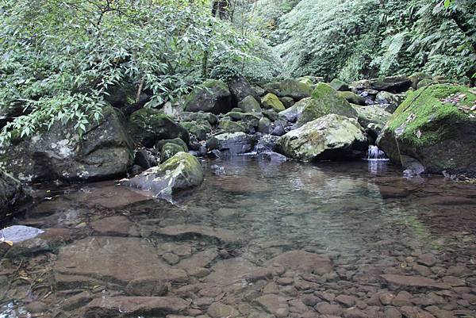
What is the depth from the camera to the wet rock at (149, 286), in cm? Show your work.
Edges: (125, 286), (168, 286)
Actual size across the line of sight ~ 32.4 cm
Apparent size = 168 - 125 = 43 px
Focal length ~ 370 px
Distance from the camera = focal length * actual size / apparent size = 370 * 32.4 / 43 = 278.8 cm
